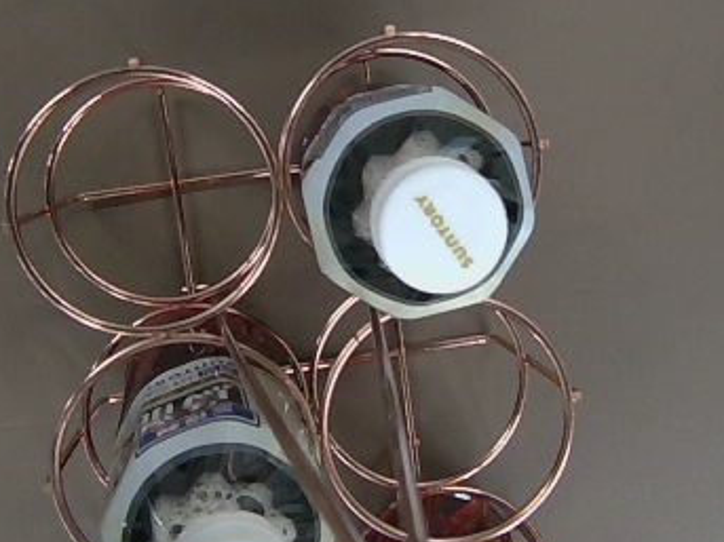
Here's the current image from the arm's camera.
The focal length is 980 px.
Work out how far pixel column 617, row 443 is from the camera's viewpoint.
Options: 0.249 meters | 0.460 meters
0.460 meters
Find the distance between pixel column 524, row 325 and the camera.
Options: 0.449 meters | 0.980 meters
0.449 meters
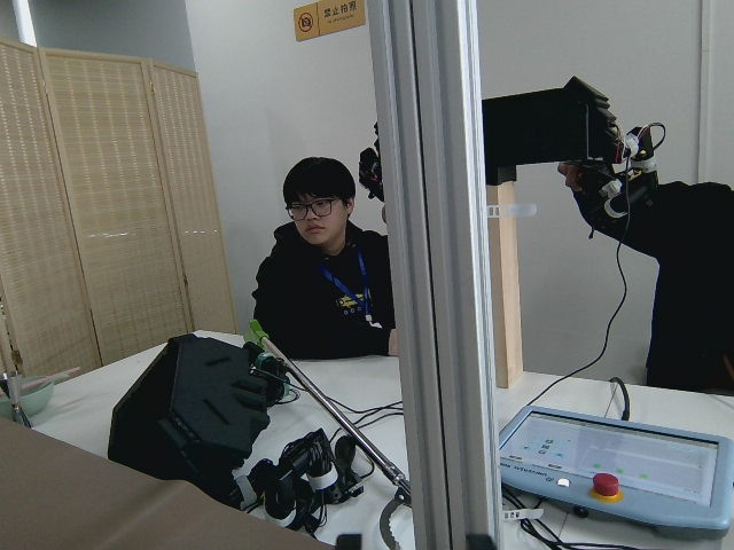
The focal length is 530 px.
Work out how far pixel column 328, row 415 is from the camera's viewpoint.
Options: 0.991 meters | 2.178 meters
0.991 meters
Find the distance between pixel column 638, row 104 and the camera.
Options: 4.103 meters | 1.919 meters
1.919 meters
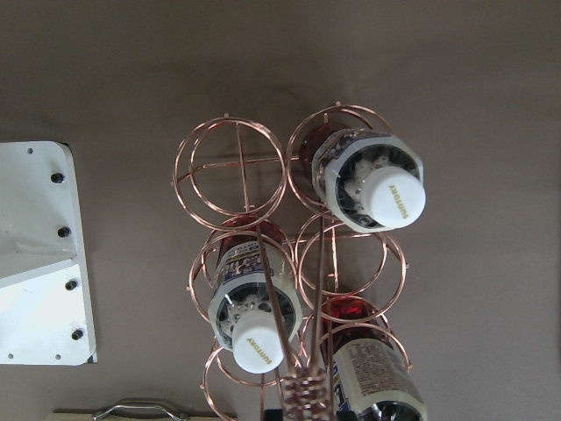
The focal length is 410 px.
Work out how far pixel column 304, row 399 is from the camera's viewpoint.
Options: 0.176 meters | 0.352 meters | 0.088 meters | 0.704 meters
0.176 meters
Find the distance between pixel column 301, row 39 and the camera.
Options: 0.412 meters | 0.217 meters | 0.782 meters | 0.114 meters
0.412 meters
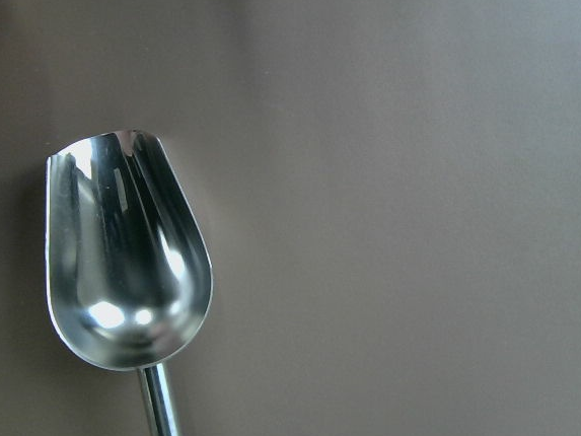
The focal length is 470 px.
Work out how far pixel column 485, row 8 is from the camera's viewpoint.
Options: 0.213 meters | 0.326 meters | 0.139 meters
0.326 meters
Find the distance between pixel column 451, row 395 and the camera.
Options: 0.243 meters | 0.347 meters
0.347 meters
